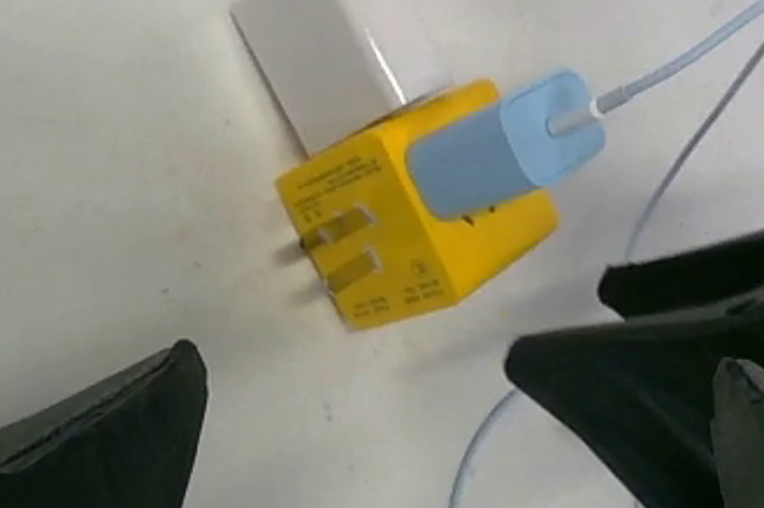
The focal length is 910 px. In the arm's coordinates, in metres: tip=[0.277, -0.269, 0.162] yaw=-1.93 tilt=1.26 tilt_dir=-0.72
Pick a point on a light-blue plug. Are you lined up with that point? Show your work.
Light-blue plug: pixel (491, 156)
Where the gripper would land if lowered vertically: (60, 405)
Error right in the picture ≈ 0.072 m
Error up in the picture ≈ 0.070 m
Picture right, in the arm's axes = (cos(yaw), sin(yaw)) = (cos(-1.93), sin(-1.93)) = (-0.352, -0.936)
Picture up, in the arm's axes = (-sin(yaw), cos(yaw)) = (0.936, -0.352)
Move = error right × picture right + error up × picture up = 0.072 × (-0.352, -0.936) + 0.070 × (0.936, -0.352) = (0.040, -0.092) m
New position = tip + move = (0.277, -0.269) + (0.040, -0.092) = (0.317, -0.361) m
Length of the move = √(0.040² + (-0.092)²) = 0.100 m
Lined up (within 0.02 m)? 0.100 ≥ 0.02, so no
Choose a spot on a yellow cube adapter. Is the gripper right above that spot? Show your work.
Yellow cube adapter: pixel (393, 260)
Where the gripper would land if lowered vertically: (60, 405)
Error right in the picture ≈ 0.081 m
Error up in the picture ≈ 0.049 m
Picture right, in the arm's axes = (cos(yaw), sin(yaw)) = (cos(-1.93), sin(-1.93)) = (-0.352, -0.936)
Picture up, in the arm's axes = (-sin(yaw), cos(yaw)) = (0.936, -0.352)
Move = error right × picture right + error up × picture up = 0.081 × (-0.352, -0.936) + 0.049 × (0.936, -0.352) = (0.017, -0.093) m
New position = tip + move = (0.277, -0.269) + (0.017, -0.093) = (0.294, -0.362) m
Length of the move = √(0.017² + (-0.093)²) = 0.095 m
Lined up (within 0.02 m)? 0.095 ≥ 0.02, so no
